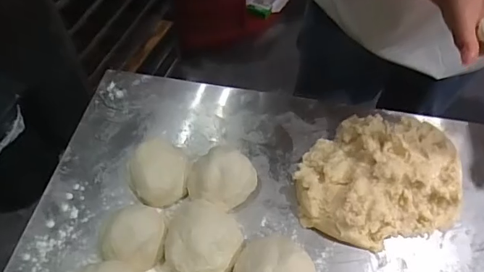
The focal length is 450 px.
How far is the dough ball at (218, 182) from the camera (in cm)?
61.0
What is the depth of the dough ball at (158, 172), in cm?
61.7
